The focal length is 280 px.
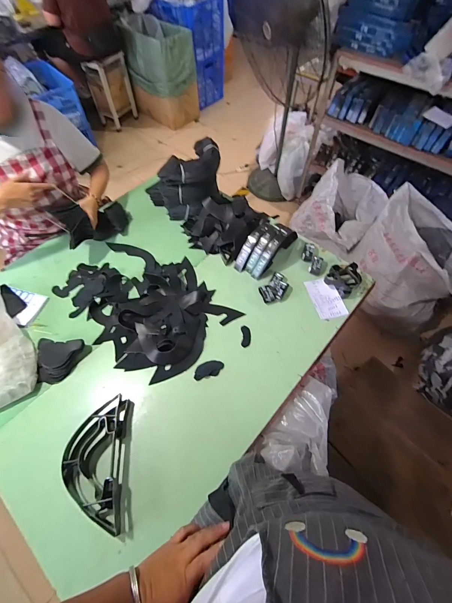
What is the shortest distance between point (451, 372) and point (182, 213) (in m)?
1.454

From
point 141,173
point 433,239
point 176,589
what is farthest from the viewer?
point 141,173

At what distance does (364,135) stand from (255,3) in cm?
89.2

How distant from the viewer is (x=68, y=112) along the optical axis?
7.220 feet

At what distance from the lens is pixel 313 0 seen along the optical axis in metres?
1.354

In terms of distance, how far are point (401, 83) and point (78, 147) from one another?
142.6 cm

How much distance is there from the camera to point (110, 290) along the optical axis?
3.212 feet

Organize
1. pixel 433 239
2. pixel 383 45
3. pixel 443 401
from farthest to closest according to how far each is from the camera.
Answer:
pixel 433 239
pixel 443 401
pixel 383 45

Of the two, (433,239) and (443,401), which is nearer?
(443,401)

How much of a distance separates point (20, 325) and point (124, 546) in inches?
26.91

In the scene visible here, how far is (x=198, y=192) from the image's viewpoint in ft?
3.599

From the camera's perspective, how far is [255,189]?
91.17 inches

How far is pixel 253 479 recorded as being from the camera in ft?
1.688

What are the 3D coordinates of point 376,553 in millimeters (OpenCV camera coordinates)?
(121, 203, 227)

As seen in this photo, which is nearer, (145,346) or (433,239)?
(145,346)

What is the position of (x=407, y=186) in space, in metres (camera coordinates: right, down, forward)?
(0.946, -0.596, 1.470)

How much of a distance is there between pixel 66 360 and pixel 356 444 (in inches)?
49.80

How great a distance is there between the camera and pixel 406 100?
138.9 cm

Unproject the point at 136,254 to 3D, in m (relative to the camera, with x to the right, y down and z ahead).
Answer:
(-0.340, -0.178, 1.075)

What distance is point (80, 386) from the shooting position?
0.805 metres

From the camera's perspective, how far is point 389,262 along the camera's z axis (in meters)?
1.505

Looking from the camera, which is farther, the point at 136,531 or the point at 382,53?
the point at 382,53

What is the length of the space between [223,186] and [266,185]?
0.433m
